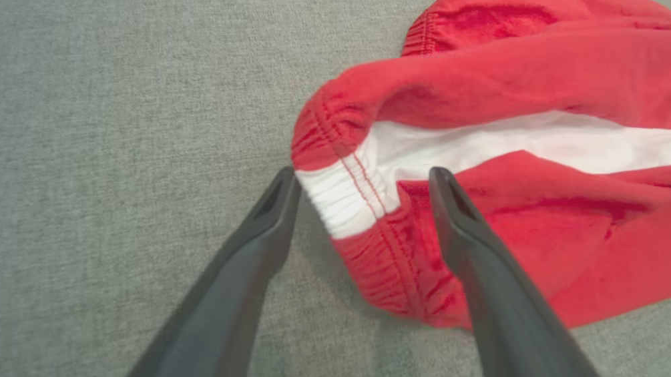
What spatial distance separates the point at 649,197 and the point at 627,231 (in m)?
0.026

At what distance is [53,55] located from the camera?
148 millimetres

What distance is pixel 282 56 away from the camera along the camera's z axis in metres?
0.164

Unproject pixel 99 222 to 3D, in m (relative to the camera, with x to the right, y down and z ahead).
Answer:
(-0.088, 0.013, 0.125)

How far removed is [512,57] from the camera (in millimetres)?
109

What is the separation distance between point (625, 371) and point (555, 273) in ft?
0.187

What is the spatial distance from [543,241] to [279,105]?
5.19 inches

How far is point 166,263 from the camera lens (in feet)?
0.404

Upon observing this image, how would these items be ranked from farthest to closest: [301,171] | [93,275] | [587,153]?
[587,153], [93,275], [301,171]

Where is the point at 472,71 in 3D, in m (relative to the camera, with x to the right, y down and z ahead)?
(0.046, -0.039, 0.103)

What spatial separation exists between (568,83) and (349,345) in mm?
133

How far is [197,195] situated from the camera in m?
0.133

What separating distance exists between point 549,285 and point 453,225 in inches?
3.19

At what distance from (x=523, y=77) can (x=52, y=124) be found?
189 mm

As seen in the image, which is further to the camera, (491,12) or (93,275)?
(491,12)

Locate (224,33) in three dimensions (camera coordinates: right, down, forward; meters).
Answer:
(-0.058, -0.081, 0.164)

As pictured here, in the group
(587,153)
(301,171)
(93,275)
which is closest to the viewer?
(301,171)

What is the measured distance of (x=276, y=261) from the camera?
86mm

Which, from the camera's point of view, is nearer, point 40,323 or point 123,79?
point 40,323

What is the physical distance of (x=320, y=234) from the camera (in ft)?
0.439

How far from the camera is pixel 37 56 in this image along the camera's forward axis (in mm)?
147

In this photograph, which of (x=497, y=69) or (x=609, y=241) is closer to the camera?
(x=497, y=69)

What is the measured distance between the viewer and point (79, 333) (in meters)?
0.112
